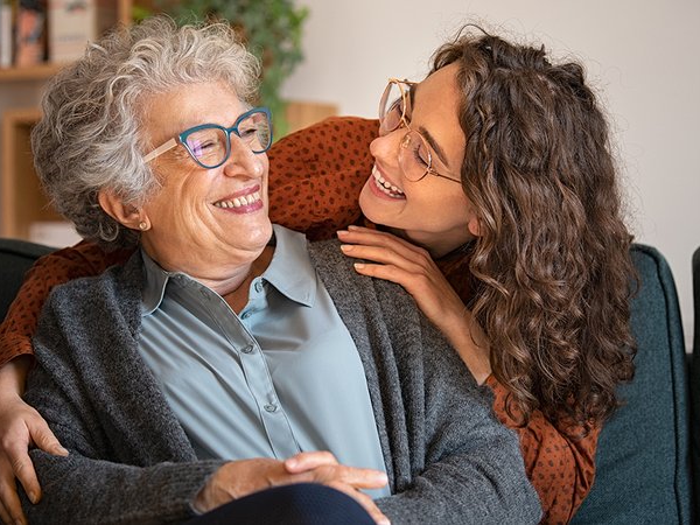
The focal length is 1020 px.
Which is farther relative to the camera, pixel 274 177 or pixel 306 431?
pixel 274 177

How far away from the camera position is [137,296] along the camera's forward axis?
1.70 metres

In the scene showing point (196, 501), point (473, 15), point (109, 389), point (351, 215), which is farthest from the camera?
point (473, 15)

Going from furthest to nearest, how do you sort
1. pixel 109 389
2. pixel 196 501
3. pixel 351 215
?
pixel 351 215 > pixel 109 389 > pixel 196 501

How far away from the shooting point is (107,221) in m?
1.83

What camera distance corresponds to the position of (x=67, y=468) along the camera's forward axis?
147 centimetres

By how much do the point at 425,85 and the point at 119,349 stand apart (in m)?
0.68

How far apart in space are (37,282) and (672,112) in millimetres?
1843

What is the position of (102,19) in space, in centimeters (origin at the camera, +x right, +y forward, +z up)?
(-91, 369, 89)

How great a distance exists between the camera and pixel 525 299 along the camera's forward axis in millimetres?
1639

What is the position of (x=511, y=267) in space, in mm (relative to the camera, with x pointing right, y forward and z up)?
(258, 1638, -8)

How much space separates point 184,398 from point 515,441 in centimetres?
53

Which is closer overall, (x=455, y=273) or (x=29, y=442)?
(x=29, y=442)

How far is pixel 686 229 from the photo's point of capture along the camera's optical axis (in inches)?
112

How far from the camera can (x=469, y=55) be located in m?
1.71

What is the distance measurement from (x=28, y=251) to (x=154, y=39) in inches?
23.6

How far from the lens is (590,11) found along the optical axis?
298 centimetres

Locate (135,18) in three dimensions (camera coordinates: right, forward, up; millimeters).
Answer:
(-754, 3551, 861)

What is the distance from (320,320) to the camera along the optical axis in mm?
1669

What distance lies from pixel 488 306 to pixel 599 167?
0.29 m

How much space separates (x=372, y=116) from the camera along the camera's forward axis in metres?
3.44

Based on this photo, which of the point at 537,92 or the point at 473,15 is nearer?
the point at 537,92

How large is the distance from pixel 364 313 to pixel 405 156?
0.27m
